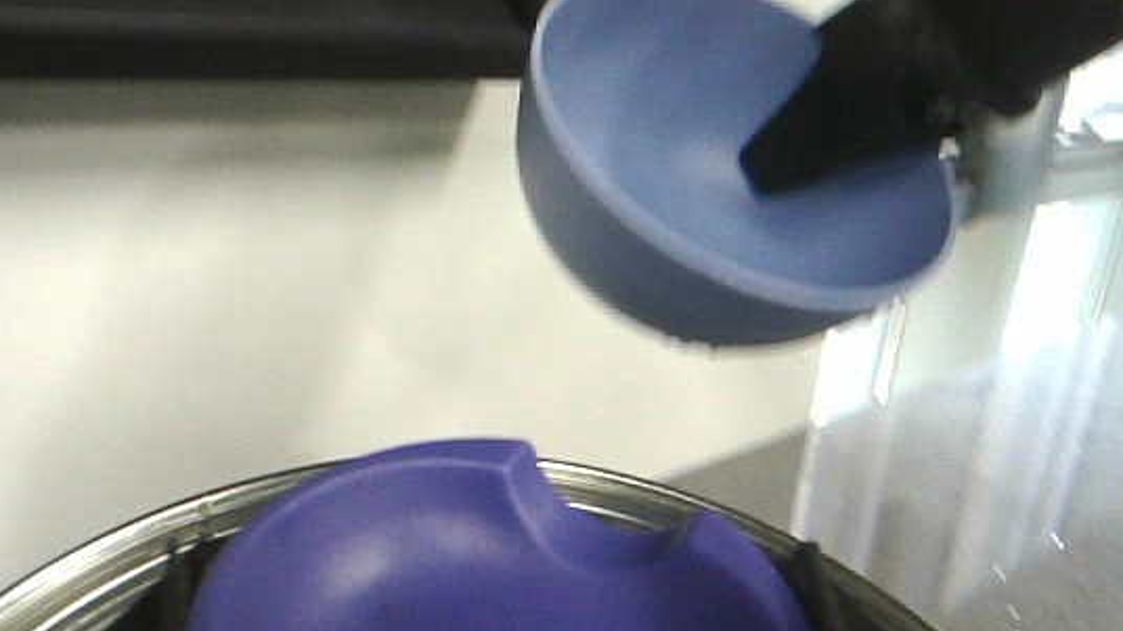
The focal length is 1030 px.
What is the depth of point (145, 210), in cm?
44.6
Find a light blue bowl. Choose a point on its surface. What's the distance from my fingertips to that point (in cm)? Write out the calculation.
Where the fingertips would meet: at (500, 620), depth ≈ 11.6 cm
Light blue bowl: at (658, 70), depth ≈ 36.4 cm
Forward = object depth − fingertip depth = 36.4 − 11.6 = 24.8 cm
Right of the fingertips ≈ 5.5 cm
Down from the fingertips ≈ -12.3 cm
Total distance = √(forward² + right² + down²) = √(24.8² + 5.5² + (-12.3)²) = 28.2 cm
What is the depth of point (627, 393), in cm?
68.5
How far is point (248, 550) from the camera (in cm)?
9.4
